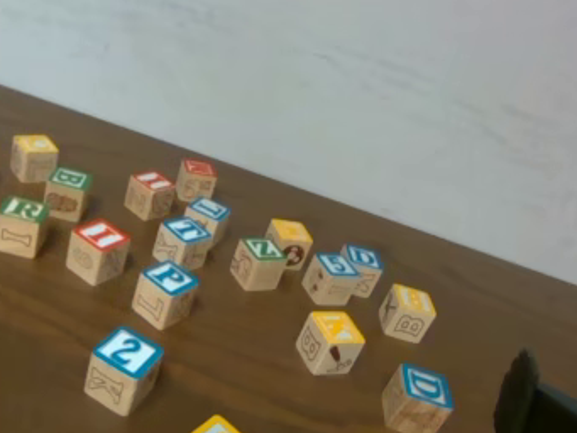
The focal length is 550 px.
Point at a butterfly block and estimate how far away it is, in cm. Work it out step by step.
Location: (329, 340)
Opposite edges: (296, 343), (364, 343)
Size in the image = 364 − 296 = 68 px
True size ≈ 4.5 cm
Distance from the camera = focal length × true size ÷ size in the image = 550 × 4.5 ÷ 68 = 36.4 cm
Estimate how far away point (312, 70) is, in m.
0.557
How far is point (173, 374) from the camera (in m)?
0.334
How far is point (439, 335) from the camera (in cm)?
45.2
